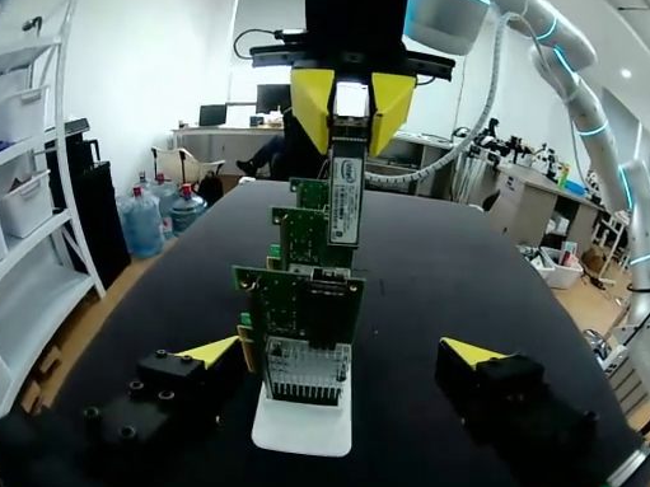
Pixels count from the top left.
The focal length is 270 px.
Question: What is the distance between the camera and the optical module near (346,195)? A rough figure will do.
Answer: 11cm

Question: So which is further, pixel (144,154) or pixel (251,398)?
Answer: pixel (144,154)

Question: What distance is pixel (238,68) from the camera at? A rough figure will do.
Answer: 254cm

Question: Is pixel (405,90) nearer the camera than pixel (252,424), or is it the reverse?
Answer: pixel (405,90)

Question: I'd like the distance from the camera to pixel (257,90). A rough figure will do.
Answer: 243cm

